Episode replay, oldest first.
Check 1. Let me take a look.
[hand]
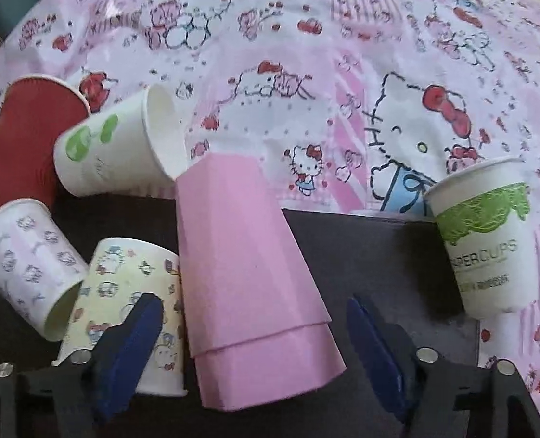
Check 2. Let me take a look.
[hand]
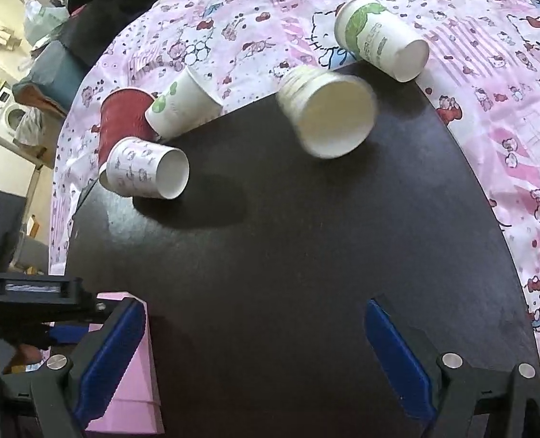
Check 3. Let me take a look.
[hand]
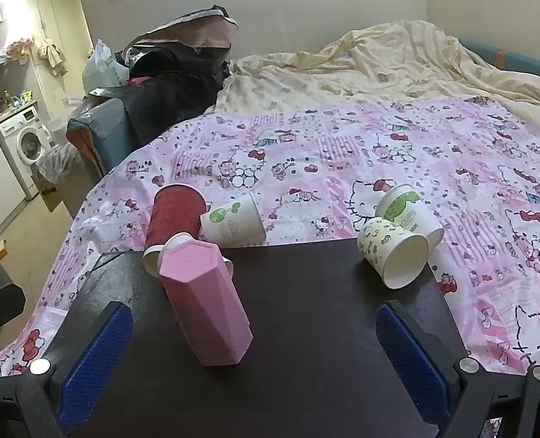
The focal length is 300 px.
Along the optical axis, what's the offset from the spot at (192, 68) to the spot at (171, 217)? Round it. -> Around -74 cm.
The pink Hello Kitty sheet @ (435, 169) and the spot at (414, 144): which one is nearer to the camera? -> The pink Hello Kitty sheet @ (435, 169).
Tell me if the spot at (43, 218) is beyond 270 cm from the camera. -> No.
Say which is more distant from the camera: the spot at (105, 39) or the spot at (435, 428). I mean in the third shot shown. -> The spot at (105, 39).
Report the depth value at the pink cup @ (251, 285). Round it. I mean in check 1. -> Around 12 cm.
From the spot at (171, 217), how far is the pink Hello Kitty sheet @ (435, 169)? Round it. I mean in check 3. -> Around 47 cm.
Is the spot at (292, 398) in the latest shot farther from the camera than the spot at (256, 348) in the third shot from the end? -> Yes.
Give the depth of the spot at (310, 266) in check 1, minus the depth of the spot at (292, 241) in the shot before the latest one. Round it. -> -6 cm.
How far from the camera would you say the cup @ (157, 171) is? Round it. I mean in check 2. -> Around 27 cm.
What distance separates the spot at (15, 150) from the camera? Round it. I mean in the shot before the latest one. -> Around 189 cm.
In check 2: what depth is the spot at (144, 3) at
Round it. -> Around 83 cm.
